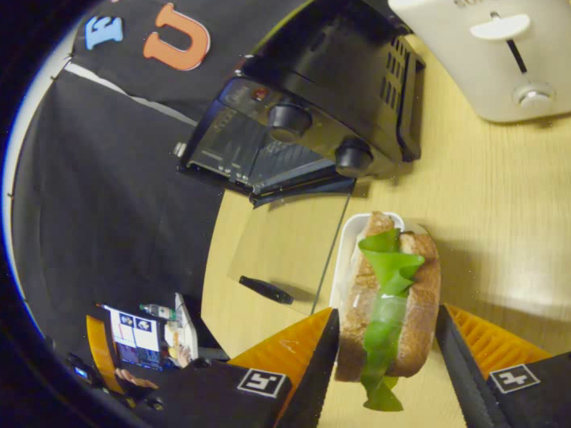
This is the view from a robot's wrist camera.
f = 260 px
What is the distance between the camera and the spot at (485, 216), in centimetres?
17.1cm.
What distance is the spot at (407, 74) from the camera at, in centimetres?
24.4cm.
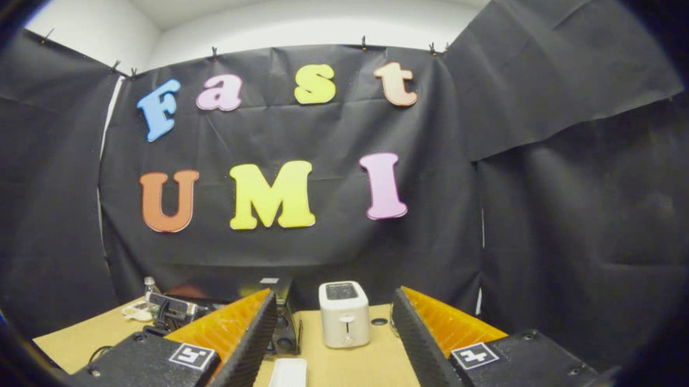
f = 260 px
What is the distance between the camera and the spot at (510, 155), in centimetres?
82.9cm.
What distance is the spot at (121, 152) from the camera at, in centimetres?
87.3cm.
